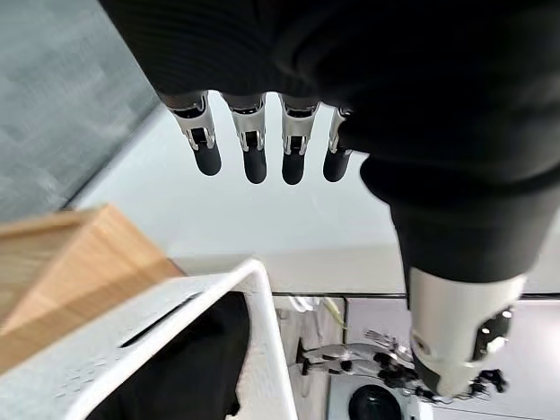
- How far does the surface at (x=274, y=205) lie from the point of view of this shot? (in mm)
- 419 millimeters
- How far does the surface at (x=5, y=114) lie from the point of view of this shot? (in mm)
- 898 millimeters
- How far does the surface at (x=529, y=117) lie from the point of view of this shot? (in mm)
- 48 millimeters
